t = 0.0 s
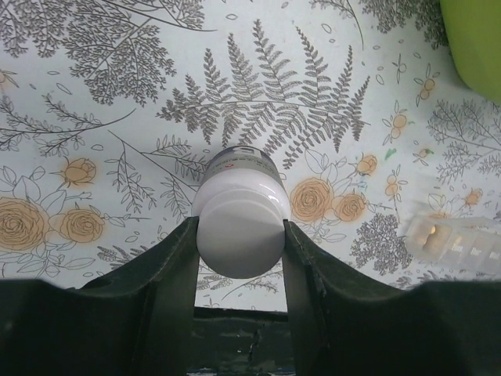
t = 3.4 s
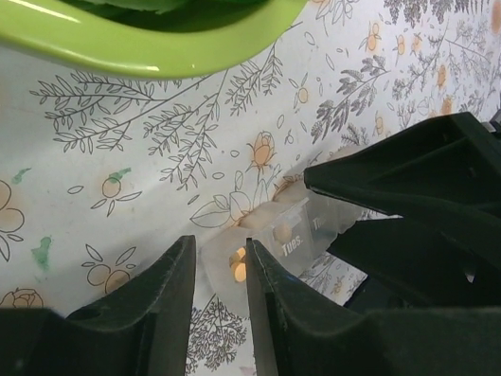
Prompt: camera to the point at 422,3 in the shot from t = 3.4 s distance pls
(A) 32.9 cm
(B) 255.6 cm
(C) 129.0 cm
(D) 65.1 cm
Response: A

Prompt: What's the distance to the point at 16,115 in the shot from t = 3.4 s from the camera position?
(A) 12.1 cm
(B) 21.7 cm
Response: A

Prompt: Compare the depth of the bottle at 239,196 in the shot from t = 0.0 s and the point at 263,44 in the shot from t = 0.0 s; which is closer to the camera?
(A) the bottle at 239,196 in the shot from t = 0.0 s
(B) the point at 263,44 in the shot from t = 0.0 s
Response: A

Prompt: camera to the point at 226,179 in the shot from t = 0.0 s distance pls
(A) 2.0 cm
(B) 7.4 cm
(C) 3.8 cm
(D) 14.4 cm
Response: D

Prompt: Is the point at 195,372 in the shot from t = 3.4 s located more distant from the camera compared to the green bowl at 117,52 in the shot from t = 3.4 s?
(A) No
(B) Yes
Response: B

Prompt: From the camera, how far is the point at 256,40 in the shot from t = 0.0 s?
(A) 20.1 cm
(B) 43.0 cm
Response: A

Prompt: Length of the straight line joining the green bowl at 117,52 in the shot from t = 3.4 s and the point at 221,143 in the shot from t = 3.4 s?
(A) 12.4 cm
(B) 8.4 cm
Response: A

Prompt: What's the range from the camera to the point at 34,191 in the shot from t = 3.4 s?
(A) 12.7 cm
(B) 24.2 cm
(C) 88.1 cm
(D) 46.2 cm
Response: A

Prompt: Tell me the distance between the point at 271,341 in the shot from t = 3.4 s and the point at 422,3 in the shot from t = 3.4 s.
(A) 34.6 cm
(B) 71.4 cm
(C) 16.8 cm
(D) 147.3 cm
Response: A

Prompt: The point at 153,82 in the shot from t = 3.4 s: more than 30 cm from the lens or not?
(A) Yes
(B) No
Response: B

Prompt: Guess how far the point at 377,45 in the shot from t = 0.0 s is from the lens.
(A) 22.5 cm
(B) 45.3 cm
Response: A

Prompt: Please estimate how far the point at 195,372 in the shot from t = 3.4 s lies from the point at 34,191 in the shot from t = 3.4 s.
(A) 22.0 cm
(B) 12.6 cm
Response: B

